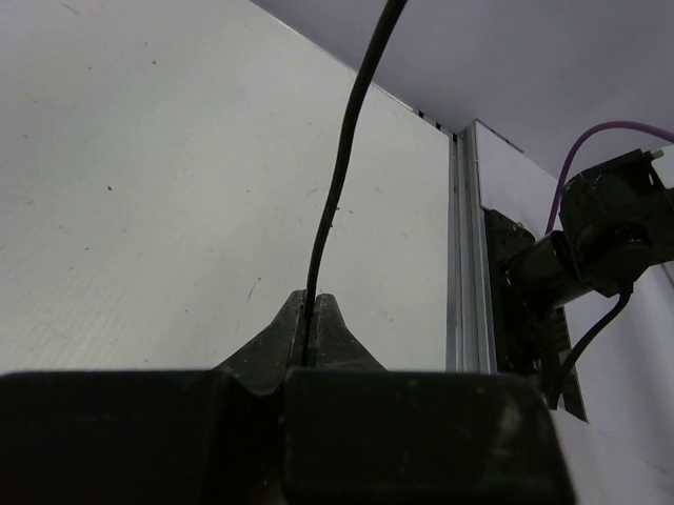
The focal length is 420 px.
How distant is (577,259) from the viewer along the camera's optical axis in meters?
0.330

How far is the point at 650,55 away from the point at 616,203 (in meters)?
0.337

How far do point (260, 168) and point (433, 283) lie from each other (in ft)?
0.564

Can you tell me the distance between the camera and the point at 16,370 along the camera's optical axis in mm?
176

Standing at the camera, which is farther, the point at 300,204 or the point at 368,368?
the point at 300,204

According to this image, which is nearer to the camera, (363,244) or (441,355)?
(441,355)

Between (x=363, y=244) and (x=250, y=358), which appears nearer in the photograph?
(x=250, y=358)

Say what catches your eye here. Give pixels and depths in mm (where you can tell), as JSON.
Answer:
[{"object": "metal rail", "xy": [469, 263], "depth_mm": 401}, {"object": "cord", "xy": [339, 179]}]

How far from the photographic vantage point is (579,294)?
1.184 feet

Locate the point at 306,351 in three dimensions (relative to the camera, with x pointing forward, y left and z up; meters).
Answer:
(0.091, 0.005, -0.021)

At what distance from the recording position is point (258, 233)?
0.286m

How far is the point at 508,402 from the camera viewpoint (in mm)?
32

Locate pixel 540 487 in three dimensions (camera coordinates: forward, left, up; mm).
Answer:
(29, -15, -16)

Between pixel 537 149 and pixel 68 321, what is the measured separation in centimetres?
63.1

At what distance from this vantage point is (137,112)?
0.951 ft

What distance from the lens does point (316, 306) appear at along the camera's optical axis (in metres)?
0.126

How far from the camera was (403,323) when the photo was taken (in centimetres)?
31.0

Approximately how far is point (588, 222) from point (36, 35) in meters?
0.417
